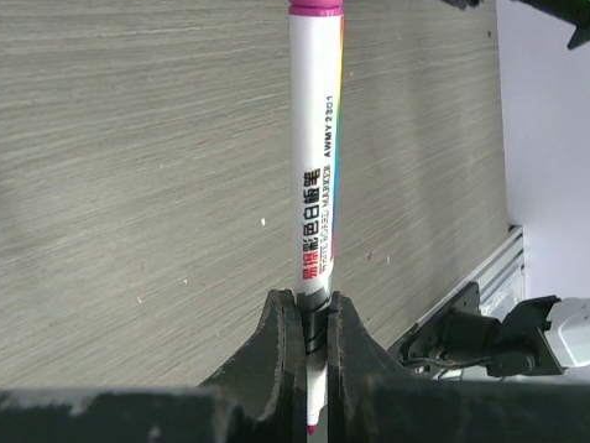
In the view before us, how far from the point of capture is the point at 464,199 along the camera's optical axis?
644 millimetres

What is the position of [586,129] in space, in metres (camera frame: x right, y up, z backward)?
(0.431, 0.137, -0.692)

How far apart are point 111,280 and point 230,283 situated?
0.296ft

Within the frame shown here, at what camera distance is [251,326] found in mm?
376

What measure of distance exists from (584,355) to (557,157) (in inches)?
14.49

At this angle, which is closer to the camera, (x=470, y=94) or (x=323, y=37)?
(x=323, y=37)

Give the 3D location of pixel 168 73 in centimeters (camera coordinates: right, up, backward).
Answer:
(-7.9, 9.3, -31.5)

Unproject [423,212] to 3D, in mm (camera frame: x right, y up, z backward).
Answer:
(151, 11, -563)

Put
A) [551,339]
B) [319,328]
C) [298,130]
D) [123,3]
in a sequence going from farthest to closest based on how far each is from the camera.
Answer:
[551,339], [123,3], [319,328], [298,130]

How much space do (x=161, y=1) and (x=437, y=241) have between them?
16.33 inches

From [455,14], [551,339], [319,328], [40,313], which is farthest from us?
[455,14]

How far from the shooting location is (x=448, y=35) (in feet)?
1.918

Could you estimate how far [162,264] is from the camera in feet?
1.043

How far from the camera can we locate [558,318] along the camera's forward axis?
19.62 inches

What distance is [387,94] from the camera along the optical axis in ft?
1.624

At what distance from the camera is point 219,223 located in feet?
1.147

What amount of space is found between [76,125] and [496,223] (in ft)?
2.074

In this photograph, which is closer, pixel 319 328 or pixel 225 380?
pixel 225 380

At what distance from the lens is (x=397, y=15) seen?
0.501 meters

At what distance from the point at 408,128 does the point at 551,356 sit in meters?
0.290

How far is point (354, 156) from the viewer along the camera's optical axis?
460mm

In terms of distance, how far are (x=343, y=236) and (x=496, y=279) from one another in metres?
0.403

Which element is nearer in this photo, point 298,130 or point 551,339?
point 298,130
